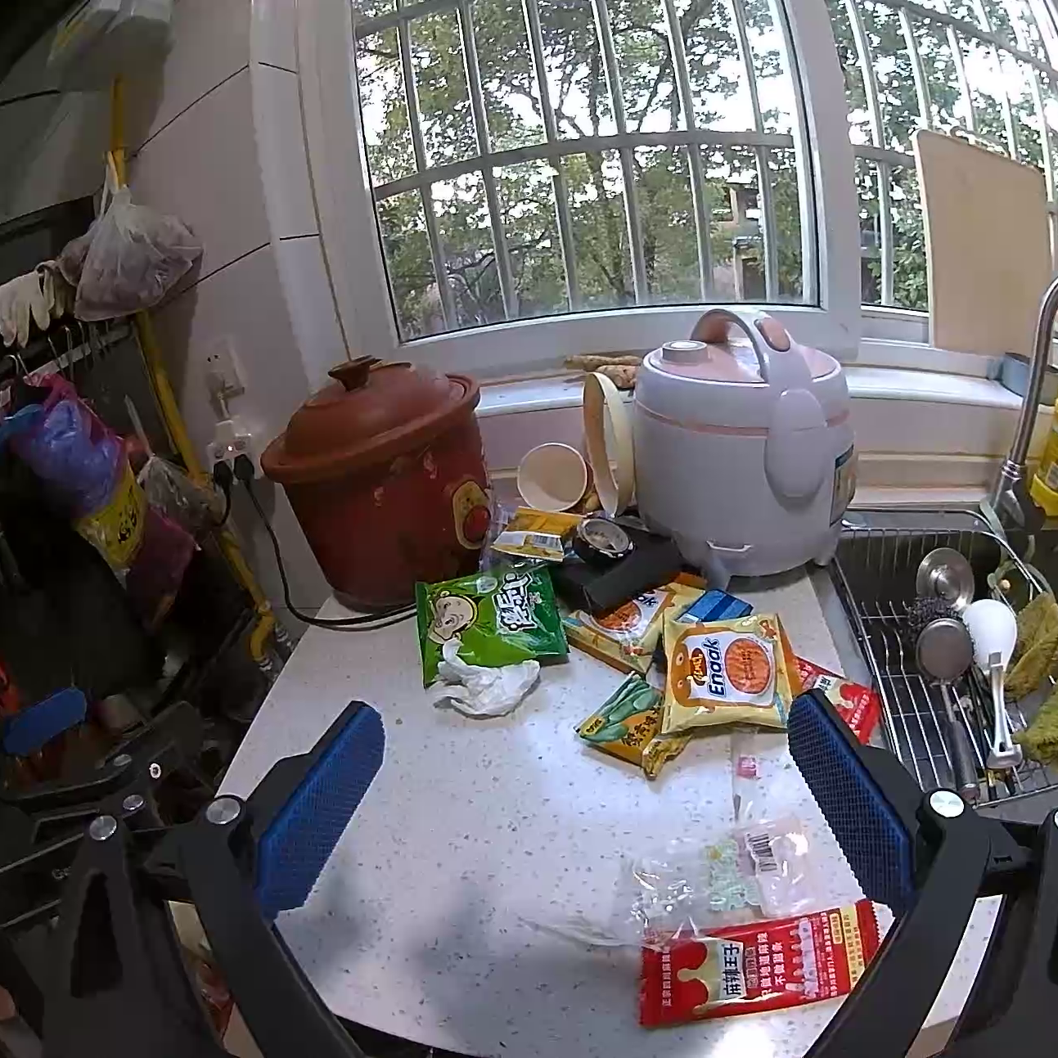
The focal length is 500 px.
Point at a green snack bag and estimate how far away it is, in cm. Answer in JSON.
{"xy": [492, 621], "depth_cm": 41.9}
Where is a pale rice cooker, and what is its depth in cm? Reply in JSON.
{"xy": [741, 441], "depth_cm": 35.9}
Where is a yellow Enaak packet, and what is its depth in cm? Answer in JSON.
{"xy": [725, 674], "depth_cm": 33.4}
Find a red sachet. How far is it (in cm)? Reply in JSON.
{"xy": [758, 961], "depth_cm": 20.0}
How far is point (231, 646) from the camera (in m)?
0.714
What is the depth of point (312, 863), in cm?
6.8
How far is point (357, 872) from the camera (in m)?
0.269
